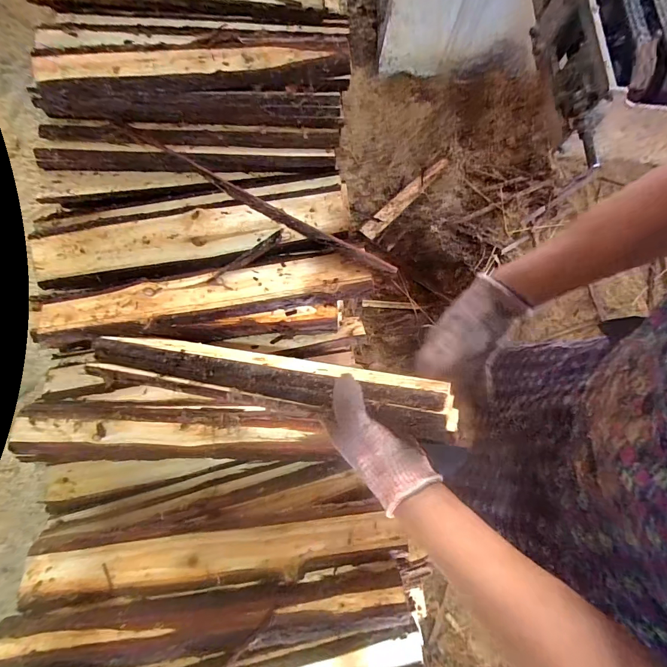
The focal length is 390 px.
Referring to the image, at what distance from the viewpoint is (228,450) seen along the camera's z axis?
0.549 metres

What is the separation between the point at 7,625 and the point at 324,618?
0.380m

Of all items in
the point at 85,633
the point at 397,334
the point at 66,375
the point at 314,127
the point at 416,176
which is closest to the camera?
the point at 85,633

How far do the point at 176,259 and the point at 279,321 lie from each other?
0.190 metres

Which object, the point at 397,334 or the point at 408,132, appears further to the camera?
the point at 408,132

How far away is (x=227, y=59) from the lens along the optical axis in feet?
1.926

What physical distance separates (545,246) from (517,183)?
1359 mm

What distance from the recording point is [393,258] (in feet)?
4.587

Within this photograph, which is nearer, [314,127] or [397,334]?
[314,127]

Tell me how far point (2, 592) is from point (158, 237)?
1.068 m

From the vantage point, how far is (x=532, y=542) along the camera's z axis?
1.472ft

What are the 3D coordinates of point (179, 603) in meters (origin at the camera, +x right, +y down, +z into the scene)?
(-0.189, 0.330, 0.471)

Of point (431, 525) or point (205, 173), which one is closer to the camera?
point (431, 525)

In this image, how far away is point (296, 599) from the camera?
0.473 m

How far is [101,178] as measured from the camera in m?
0.612

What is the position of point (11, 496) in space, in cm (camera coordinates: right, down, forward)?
(-87.2, 43.9, 104.2)

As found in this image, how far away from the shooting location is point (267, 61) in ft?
1.977

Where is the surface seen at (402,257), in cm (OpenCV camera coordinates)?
(25.2, -27.8, 140.5)

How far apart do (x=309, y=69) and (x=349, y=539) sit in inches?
27.86

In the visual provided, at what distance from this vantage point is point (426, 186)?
1.507 m

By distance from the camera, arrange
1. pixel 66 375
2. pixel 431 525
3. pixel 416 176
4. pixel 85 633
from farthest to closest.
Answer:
pixel 416 176 → pixel 66 375 → pixel 85 633 → pixel 431 525

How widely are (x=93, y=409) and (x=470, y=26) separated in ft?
6.135

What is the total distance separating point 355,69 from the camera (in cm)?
160.0
